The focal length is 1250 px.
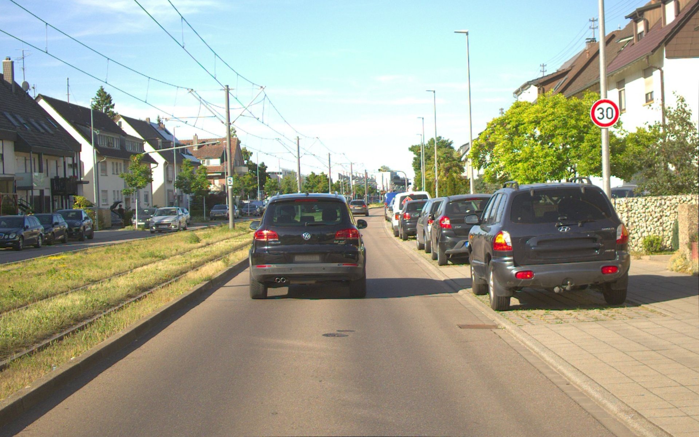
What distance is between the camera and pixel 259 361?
1234 centimetres

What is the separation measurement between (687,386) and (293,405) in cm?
328

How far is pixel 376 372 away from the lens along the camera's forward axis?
11.5 meters

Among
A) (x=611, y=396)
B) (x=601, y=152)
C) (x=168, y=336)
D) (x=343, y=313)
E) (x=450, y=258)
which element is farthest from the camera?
(x=601, y=152)

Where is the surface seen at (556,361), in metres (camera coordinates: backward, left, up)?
(-11.98, -2.01, -1.41)

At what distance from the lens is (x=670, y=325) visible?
14.4m

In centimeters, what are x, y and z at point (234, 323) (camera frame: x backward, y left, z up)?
(-1612, 145, -140)

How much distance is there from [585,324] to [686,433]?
22.0 ft

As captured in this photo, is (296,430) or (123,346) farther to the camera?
(123,346)

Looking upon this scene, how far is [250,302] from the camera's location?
63.8 feet

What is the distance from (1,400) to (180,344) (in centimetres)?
426

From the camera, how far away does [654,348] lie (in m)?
12.5

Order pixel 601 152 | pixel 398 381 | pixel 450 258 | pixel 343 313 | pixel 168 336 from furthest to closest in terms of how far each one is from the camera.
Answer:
pixel 601 152 > pixel 450 258 > pixel 343 313 > pixel 168 336 > pixel 398 381

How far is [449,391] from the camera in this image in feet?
34.2

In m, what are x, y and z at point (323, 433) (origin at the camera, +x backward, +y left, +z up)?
(-8.49, 0.16, -1.48)

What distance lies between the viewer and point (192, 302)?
1822 centimetres

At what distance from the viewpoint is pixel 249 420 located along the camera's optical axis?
8962 millimetres

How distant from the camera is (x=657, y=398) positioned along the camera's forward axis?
9.69m

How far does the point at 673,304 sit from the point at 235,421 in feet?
30.2

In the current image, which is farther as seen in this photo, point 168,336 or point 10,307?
point 10,307

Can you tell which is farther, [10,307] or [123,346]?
[10,307]

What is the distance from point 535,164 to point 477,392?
1384 inches

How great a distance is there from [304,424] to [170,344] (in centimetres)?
497
